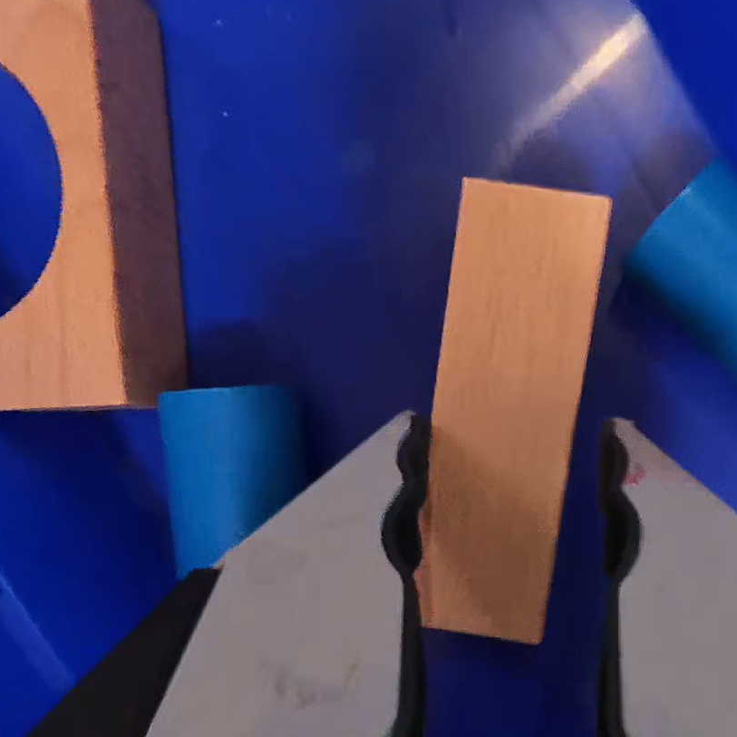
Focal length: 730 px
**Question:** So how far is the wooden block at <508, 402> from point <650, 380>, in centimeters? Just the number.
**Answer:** 5

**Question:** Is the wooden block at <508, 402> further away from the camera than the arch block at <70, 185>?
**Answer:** no

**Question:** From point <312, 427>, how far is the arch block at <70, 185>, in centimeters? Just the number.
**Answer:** 7

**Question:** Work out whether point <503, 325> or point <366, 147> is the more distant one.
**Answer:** point <366, 147>

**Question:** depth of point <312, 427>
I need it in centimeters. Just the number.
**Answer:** 18

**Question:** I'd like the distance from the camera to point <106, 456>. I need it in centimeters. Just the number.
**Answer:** 19

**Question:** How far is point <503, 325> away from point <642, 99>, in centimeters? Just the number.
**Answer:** 7

